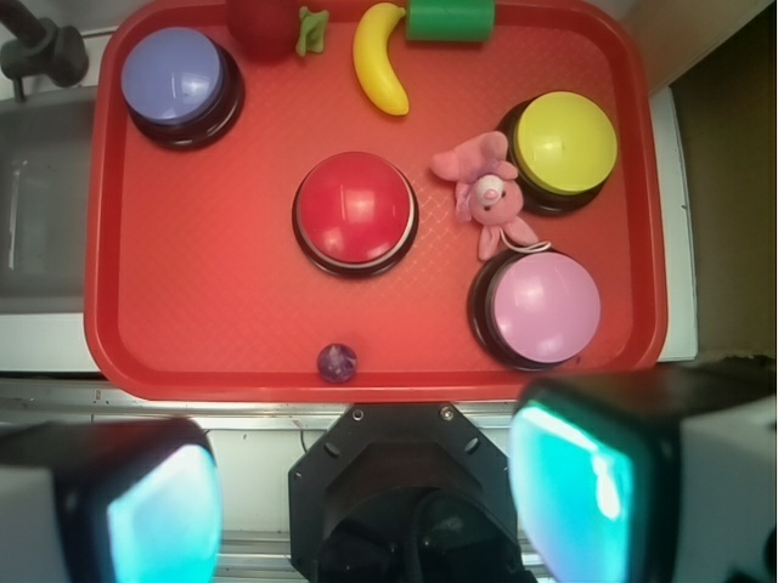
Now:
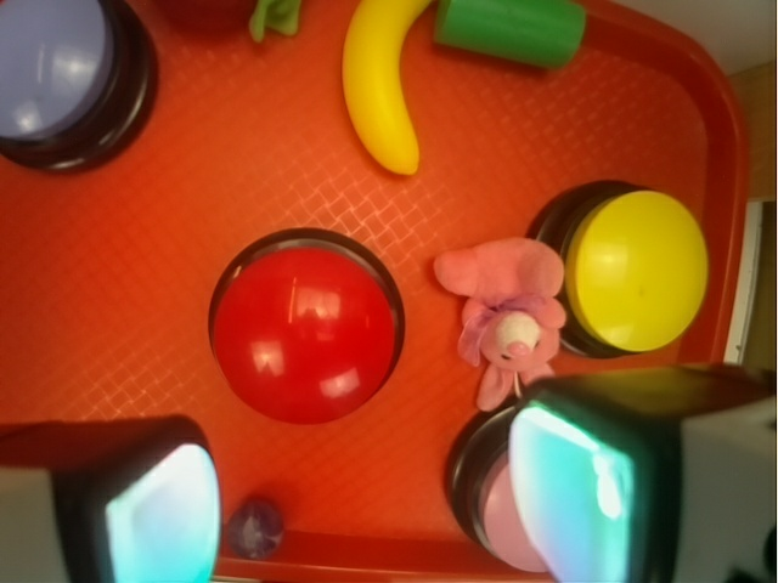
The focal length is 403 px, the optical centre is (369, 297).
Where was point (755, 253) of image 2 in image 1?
[675, 136]
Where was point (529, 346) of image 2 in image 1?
[497, 192]
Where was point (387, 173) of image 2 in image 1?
[390, 116]
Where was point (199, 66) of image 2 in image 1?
[269, 77]
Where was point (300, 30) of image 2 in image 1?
[325, 49]
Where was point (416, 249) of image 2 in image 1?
[417, 161]
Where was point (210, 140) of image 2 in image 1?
[280, 117]
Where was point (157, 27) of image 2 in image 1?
[240, 59]
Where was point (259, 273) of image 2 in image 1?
[323, 170]
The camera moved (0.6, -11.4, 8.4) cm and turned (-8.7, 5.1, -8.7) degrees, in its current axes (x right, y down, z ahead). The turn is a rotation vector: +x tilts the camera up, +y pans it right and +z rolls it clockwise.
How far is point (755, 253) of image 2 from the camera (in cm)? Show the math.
Match in image 1: (675, 136)
Lens distortion: too large to triangulate
Depth ≈ 22.4 cm
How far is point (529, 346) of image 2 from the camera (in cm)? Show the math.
Match in image 1: (497, 192)
Lens distortion: small
With the camera's turn undone = (497, 192) rotated by (8.7, -5.1, 8.7) degrees = (483, 146)
Parallax in y = 146 − 346 = -200 px
Pixels from centre = 146 − 297 = -151 px
Depth = (focal length × move down − pixels from centre × move ahead) / parallax = (403 × (-11.4) − (-151) × 8.4) / (-200) = (-4594.2 − (-1268.4)) / (-200) = -3325.8 / (-200) = 16.6 cm
